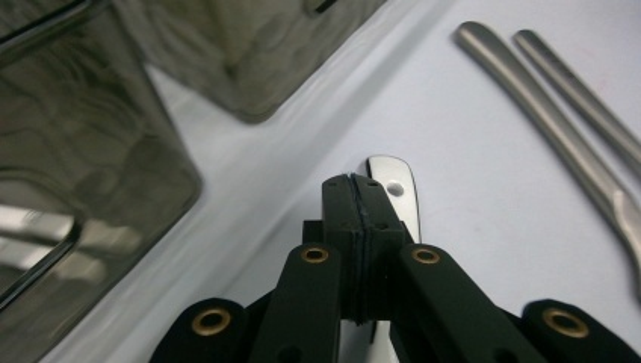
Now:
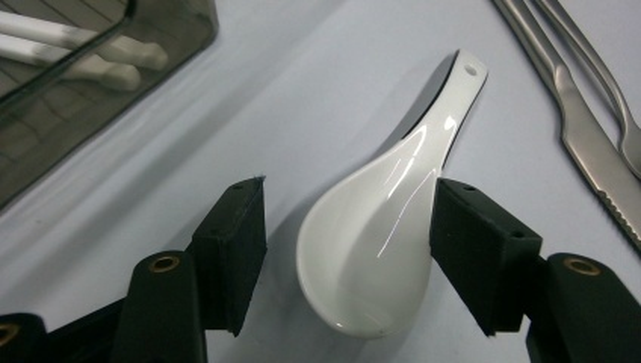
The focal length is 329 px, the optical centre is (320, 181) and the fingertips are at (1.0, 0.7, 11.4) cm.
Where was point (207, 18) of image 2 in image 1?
[188, 176]
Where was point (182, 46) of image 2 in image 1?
[158, 218]
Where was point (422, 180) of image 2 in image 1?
out of view
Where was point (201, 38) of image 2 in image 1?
[183, 201]
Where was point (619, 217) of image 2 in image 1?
out of view
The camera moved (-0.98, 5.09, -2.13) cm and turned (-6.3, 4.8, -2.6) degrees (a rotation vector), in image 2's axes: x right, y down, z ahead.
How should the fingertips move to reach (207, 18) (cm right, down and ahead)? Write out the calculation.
Same point in image 1: (188, 176)
Lens distortion: small
Corrected for the turn = (188, 176) rotated by (6.3, -4.8, 2.6) degrees = (155, 132)
Disparity in y = 132 − 18 = 114 px
Pixels from centre = 132 − 181 = -49 px
Depth = (focal length × move down − pixels from centre × move ahead) / disparity = (329 × 5.09 − (-49) × (-2.13)) / 114 = (1674.61 − 104.37) / 114 = 1570.24 / 114 = 13.8 cm
Right of the camera = (x − centre x) × depth / focal length = (207 − 320) × 13.8 / 329 = -4.7 cm
Down from the camera = (y − centre y) × depth / focal length = (18 − 181) × 13.8 / 329 = -6.8 cm
From the fingertips = (right, down, depth) − fingertips = (-4.7, -6.8, 13.8) − (1.0, 0.7, 11.4) = (-5.7, -7.5, 2.4) cm
Between the fingers? no
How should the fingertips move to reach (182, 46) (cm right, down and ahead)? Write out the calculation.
Same point in image 1: (158, 218)
Lens distortion: small
Corrected for the turn = (158, 218) rotated by (6.3, -4.8, 2.6) degrees = (122, 174)
Disparity in y = 174 − 46 = 128 px
Pixels from centre = 174 − 181 = -7 px
Depth = (focal length × move down − pixels from centre × move ahead) / disparity = (329 × 5.09 − (-7) × (-2.13)) / 128 = (1674.61 − 14.91) / 128 = 1659.7 / 128 = 13.0 cm
Right of the camera = (x − centre x) × depth / focal length = (182 − 320) × 13.0 / 329 = -5.5 cm
Down from the camera = (y − centre y) × depth / focal length = (46 − 181) × 13.0 / 329 = -5.3 cm
From the fingertips = (right, down, depth) − fingertips = (-5.5, -5.3, 13.0) − (1.0, 0.7, 11.4) = (-6.5, -6.0, 1.6) cm
Between the fingers? no
